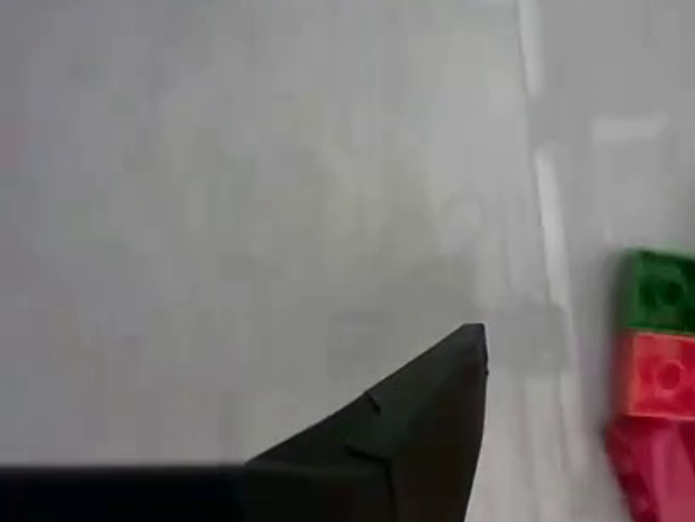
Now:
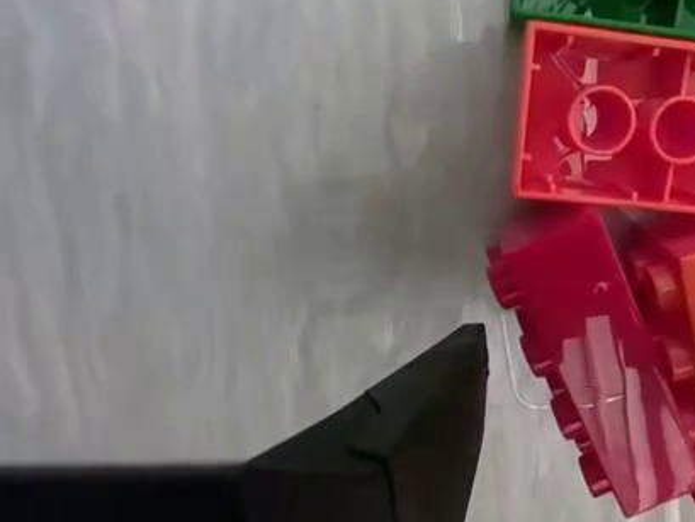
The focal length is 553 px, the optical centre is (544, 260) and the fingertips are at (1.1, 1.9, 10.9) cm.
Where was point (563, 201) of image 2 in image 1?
[653, 416]
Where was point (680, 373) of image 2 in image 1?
out of view
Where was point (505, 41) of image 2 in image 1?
[610, 333]
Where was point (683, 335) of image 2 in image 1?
out of view
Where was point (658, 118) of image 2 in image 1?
out of view
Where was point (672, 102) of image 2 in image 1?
out of view
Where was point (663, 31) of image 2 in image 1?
[694, 334]
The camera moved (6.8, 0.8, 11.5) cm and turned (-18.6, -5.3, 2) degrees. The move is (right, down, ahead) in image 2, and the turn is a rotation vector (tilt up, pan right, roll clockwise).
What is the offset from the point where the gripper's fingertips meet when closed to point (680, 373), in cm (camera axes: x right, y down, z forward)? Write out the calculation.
In image 1: out of view, so can't triangulate
Depth: about 10.3 cm
Right of the camera = (x - centre x) * depth / focal length = (680 - 544) * 10.3 / 553 = 2.5 cm
Down from the camera = (y - centre y) * depth / focal length = (373 - 260) * 10.3 / 553 = 2.1 cm
From the fingertips = (right, down, depth) - fingertips = (2.5, 2.1, 10.3) - (1.1, 1.9, 10.9) = (1.4, 0.2, -0.6) cm
Would closing now pinch that exact spot? yes
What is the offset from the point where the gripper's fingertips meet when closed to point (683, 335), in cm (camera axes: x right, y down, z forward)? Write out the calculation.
In image 1: out of view, so can't triangulate
Depth: about 10.3 cm
Right of the camera = (x - centre x) * depth / focal length = (683 - 544) * 10.3 / 553 = 2.6 cm
Down from the camera = (y - centre y) * depth / focal length = (335 - 260) * 10.3 / 553 = 1.4 cm
From the fingertips = (right, down, depth) - fingertips = (2.6, 1.4, 10.3) - (1.1, 1.9, 10.9) = (1.5, -0.5, -0.6) cm
Would closing now pinch that exact spot? yes
